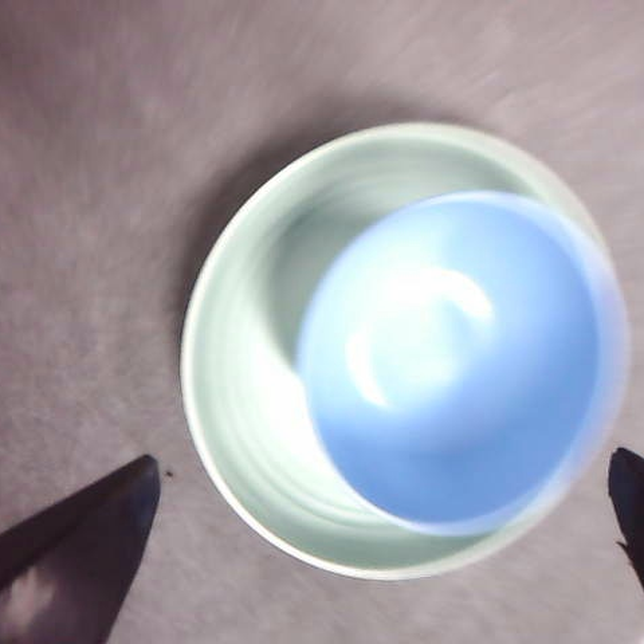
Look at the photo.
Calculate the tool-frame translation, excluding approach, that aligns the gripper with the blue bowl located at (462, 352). To center the blue bowl located at (462, 352) on the tool axis, the gripper moves 36 millimeters right and 48 millimeters down.
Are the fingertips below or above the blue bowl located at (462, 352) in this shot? The fingertips appear below the blue bowl located at (462, 352) in the shot.
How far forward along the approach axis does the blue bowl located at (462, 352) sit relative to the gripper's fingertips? I'd say 172 millimeters.
